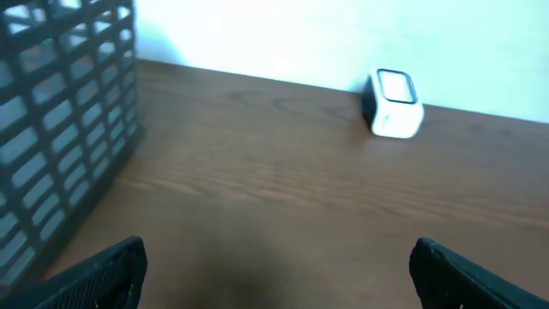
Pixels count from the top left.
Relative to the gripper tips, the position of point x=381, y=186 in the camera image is higher.
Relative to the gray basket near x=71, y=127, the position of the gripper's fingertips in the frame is lower.
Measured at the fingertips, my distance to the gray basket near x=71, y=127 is 21.9 centimetres.
